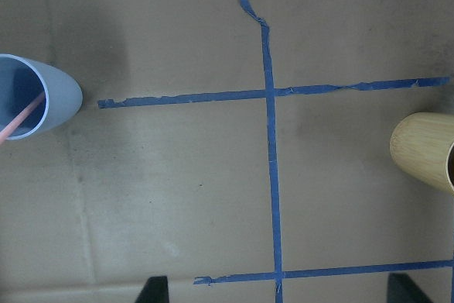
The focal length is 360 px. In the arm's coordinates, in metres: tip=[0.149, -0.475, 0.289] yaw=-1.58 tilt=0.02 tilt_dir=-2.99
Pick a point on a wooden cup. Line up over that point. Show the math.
Wooden cup: pixel (444, 149)
Going straight down, the gripper lands at: (259, 174)
Gap right in the picture ~ 0.170 m
Gap up in the picture ~ 0.041 m
Picture right, in the arm's axes = (cos(yaw), sin(yaw)) = (cos(-1.58), sin(-1.58)) = (-0.009, -1.000)
Picture up, in the arm's axes = (-sin(yaw), cos(yaw)) = (1.000, -0.009)
Move = gap right * picture right + gap up * picture up = 0.170 * (-0.009, -1.000) + 0.041 * (1.000, -0.009) = (0.039, -0.170) m
Goal = tip + move = (0.149, -0.475) + (0.039, -0.170) = (0.188, -0.645) m
Length of the move = sqrt(0.039**2 + (-0.170)**2) = 0.174 m
Lined up before moving (within 0.02 m)? 0.174 >= 0.02, so no
